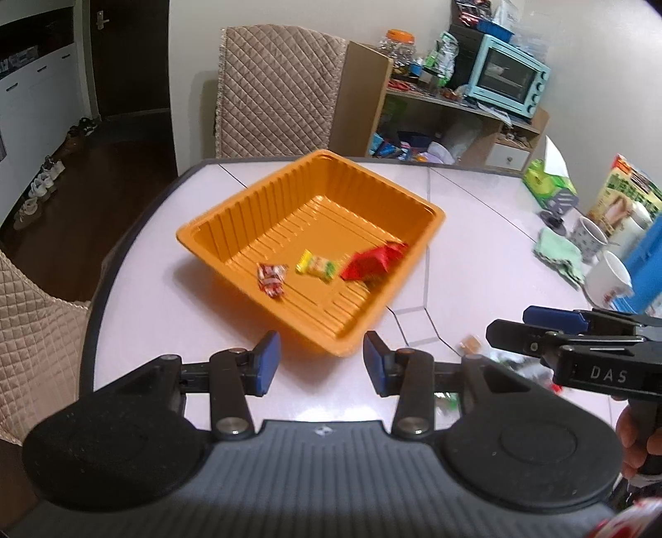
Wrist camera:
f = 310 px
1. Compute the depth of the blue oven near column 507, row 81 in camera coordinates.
40.2 in
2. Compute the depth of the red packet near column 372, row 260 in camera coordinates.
13.9 in
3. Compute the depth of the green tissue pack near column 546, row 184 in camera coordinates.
24.5 in
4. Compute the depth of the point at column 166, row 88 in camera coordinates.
83.5 in
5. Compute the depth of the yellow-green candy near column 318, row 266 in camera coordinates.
14.5 in
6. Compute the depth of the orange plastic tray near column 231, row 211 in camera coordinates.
13.6 in
